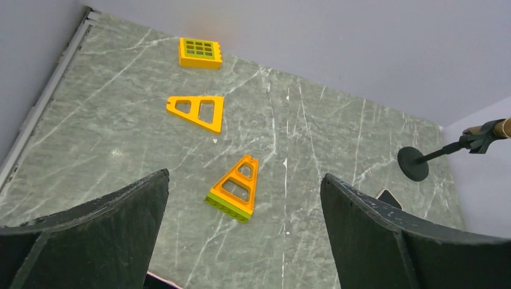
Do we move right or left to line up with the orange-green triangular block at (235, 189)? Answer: Left, as far as I can tell.
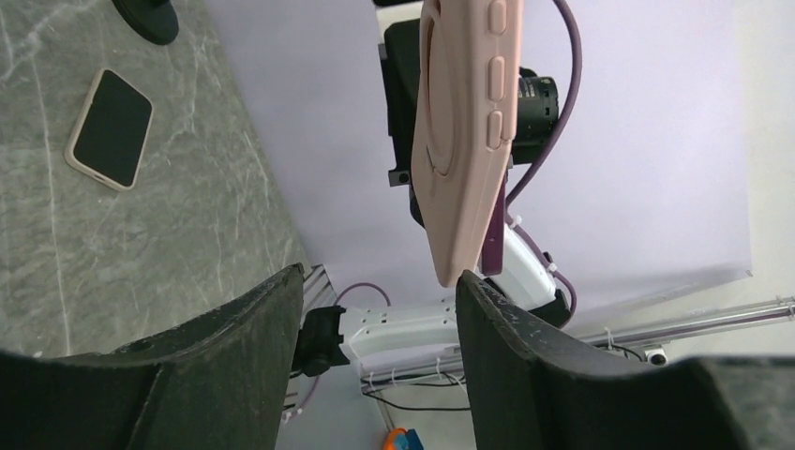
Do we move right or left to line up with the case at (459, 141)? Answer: Right, as far as I can tell.
